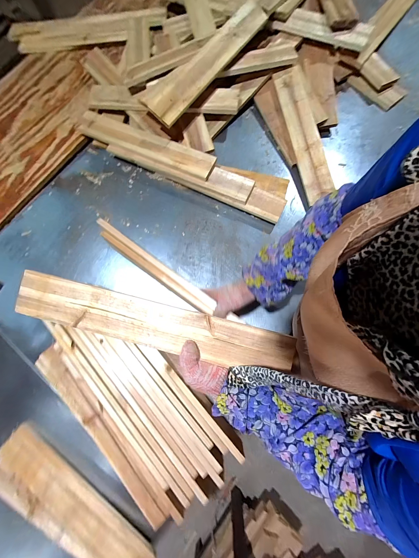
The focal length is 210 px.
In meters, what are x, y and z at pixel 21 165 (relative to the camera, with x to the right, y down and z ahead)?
(-0.632, -0.384, 0.707)

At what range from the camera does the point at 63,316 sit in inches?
14.58

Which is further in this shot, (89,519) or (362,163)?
(362,163)

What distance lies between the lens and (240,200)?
0.62 metres

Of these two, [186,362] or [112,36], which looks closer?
[186,362]

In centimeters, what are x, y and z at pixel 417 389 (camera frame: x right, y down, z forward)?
(13.9, 7.4, 14.0)

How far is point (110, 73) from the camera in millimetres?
722

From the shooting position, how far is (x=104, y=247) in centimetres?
66.2

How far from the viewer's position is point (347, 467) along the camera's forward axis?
0.823 feet

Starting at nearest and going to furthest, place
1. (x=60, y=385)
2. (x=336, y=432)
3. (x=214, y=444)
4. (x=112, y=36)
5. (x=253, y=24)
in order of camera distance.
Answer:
(x=336, y=432) < (x=214, y=444) < (x=60, y=385) < (x=253, y=24) < (x=112, y=36)

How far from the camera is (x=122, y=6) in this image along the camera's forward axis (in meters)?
0.92

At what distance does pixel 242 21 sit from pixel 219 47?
0.10m

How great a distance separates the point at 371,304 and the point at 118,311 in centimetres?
35.7

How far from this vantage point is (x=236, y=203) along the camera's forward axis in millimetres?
631

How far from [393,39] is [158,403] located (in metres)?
1.28

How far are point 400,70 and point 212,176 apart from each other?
71.7 cm

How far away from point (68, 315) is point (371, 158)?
0.92m

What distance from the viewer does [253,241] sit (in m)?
0.63

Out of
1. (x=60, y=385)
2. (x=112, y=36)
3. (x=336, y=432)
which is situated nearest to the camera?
(x=336, y=432)

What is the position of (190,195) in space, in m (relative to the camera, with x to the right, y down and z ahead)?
(-0.063, -0.273, 0.683)

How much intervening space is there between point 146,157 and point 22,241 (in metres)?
0.48

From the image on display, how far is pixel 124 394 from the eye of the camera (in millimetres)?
493

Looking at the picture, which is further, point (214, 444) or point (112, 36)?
point (112, 36)
